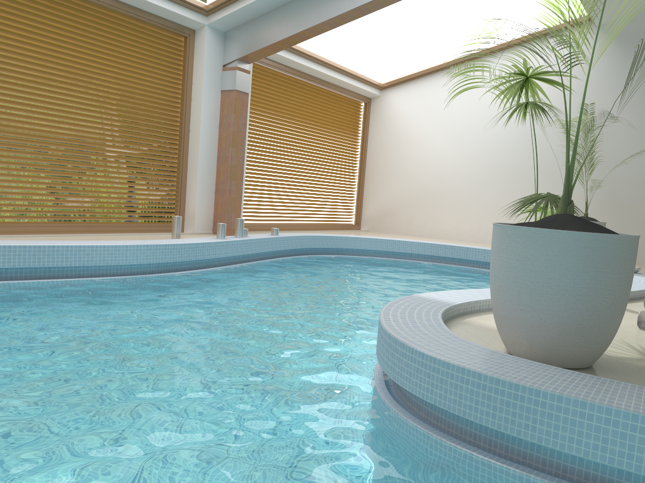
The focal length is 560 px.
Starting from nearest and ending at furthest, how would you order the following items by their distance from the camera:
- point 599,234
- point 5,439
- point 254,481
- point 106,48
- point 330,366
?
1. point 254,481
2. point 5,439
3. point 599,234
4. point 330,366
5. point 106,48

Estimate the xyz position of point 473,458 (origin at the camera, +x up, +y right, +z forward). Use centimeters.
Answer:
(-84, 59, 217)

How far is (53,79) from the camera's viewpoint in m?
6.79

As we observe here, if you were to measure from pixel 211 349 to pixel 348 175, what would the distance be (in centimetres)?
970

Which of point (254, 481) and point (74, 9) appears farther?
point (74, 9)

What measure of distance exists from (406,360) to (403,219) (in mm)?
9937

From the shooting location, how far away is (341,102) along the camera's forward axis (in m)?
12.1

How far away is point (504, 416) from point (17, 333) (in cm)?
285

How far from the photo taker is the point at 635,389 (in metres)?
2.10

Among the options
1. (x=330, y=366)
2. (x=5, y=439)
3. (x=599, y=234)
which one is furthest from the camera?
(x=330, y=366)

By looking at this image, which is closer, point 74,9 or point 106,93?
point 74,9

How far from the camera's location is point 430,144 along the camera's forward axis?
1190cm

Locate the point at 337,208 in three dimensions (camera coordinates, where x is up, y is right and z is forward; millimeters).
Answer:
(736, 330, 12435)

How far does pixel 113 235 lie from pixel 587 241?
612cm

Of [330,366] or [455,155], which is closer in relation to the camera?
[330,366]

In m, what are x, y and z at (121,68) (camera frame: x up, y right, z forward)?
(2.34, -2.72, 7.56)

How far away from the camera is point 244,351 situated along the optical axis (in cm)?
337

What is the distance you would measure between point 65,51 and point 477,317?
19.6ft

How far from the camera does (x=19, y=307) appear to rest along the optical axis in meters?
4.06

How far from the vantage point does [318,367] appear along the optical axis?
10.4 ft

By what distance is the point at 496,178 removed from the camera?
11.1 m

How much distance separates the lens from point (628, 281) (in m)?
2.51

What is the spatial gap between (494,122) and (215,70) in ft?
18.9
